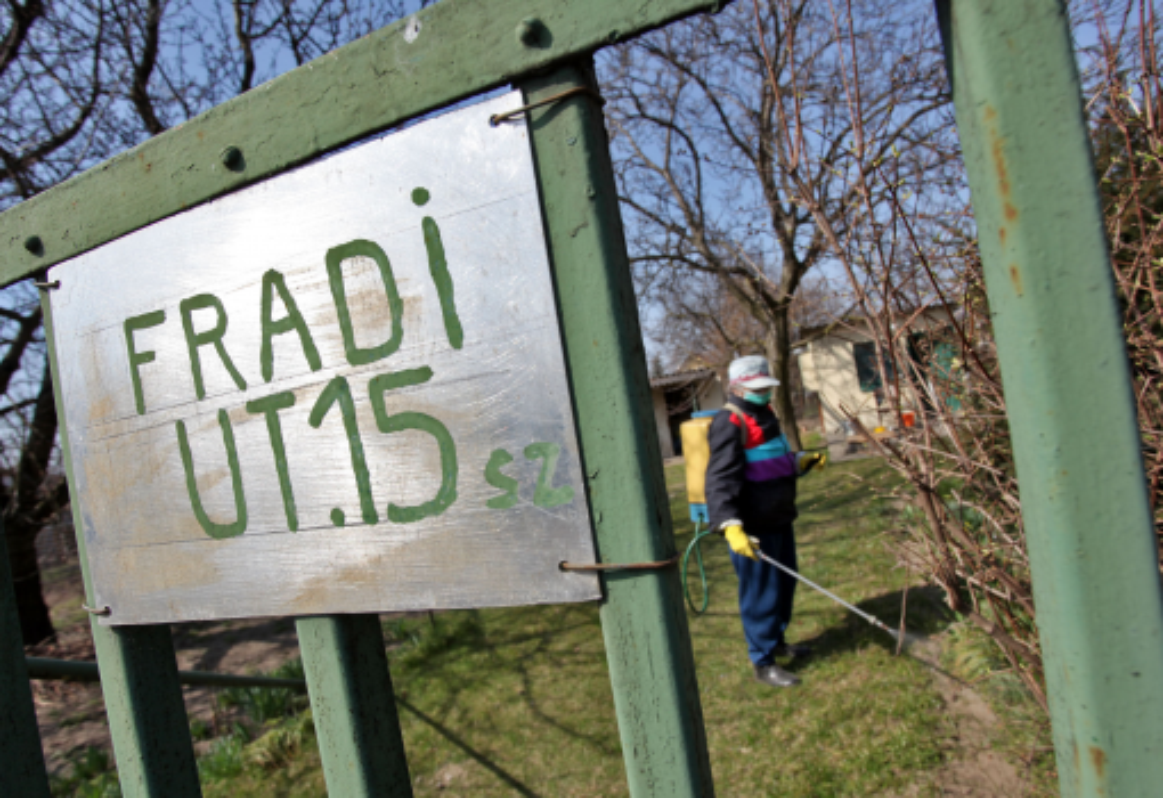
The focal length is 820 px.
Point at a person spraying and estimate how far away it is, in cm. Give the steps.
Position in the image: (758, 511)
Opposite edges: (744, 359), (774, 685)
Size in the image = √((774 − 744)² + (685 − 359)²) = 327 px
True size ≈ 170.0 cm
Distance from the camera = focal length × true size ÷ size in the image = 820 × 170.0 ÷ 327 = 426.3 cm
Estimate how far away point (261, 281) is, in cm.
182.5
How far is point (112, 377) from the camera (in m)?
1.977
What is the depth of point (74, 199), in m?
2.039
